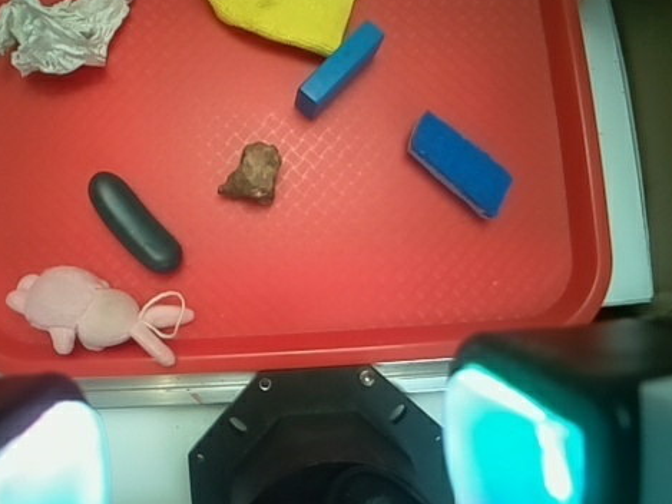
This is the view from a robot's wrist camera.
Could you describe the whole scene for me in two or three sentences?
A red tray with a raised rim fills most of the view, and scattered on it are a pink plush toy, a dark rounded capsule-like object, a brown lumpy piece, two blue blocky items, a yellow cloth and some crumpled pale material. Along the bottom is a black mount with screws, with blurry dark gripper parts on either side that have bright, glowing-looking patches. The tray seems to rest on a pale surface.

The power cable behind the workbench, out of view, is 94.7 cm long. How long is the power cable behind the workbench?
The power cable is 94.7 cm long.

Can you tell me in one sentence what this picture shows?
It's a view from above of a red tray holding an assortment of small objects, with parts of a dark gripper at the bottom edge.

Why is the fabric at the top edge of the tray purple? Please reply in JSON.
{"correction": "The fabric at the top edge is not purple; it is yellow.", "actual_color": "yellow"}

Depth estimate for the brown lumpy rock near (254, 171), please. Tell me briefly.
28.6 centimetres from the camera.

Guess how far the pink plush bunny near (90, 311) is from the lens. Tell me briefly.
Approximately 26.1 centimetres.

